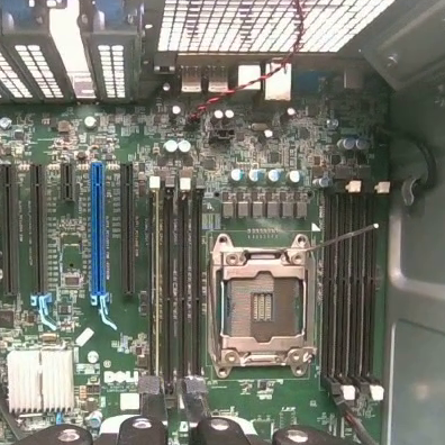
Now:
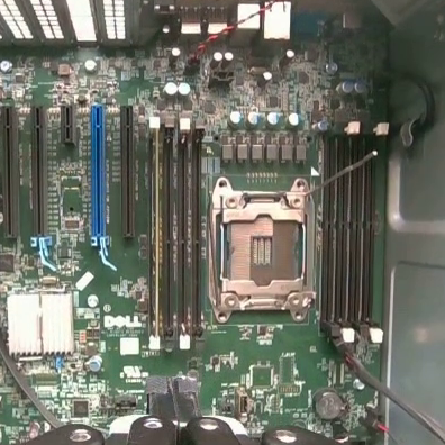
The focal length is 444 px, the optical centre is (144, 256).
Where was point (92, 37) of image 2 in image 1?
[92, 95]
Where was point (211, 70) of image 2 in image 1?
[212, 126]
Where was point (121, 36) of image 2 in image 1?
[121, 94]
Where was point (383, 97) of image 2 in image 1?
[384, 152]
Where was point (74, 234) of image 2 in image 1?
[74, 290]
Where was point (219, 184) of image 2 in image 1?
[220, 240]
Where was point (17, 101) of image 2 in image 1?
[16, 158]
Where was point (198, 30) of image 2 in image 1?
[198, 89]
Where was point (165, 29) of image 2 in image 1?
[166, 87]
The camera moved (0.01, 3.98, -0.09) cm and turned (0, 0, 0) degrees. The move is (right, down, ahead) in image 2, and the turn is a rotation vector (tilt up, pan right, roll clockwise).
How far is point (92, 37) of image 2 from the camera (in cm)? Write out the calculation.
Same point in image 1: (92, 95)
Lens distortion: small
With the camera's turn undone = (92, 95) rotated by (0, 0, 0) degrees = (92, 95)
Parallax in y = 95 - 37 = 58 px
Pixels from centre = 95 - 256 = -161 px
Depth = (focal length × move down - pixels from centre × move ahead) / parallax = (444 × 3.98 - (-161) × (-0.09)) / 58 = (1767.12 - 14.49) / 58 = 1752.63 / 58 = 30.2 cm
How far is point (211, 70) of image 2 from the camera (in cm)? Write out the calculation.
Same point in image 1: (212, 126)
Lens distortion: small
With the camera's turn undone = (212, 126) rotated by (0, 0, 0) degrees = (212, 126)
Parallax in y = 126 - 70 = 56 px
Pixels from centre = 126 - 256 = -130 px
Depth = (focal length × move down - pixels from centre × move ahead) / parallax = (444 × 3.98 - (-130) × (-0.09)) / 56 = (1767.12 - 11.7) / 56 = 1755.42 / 56 = 31.3 cm
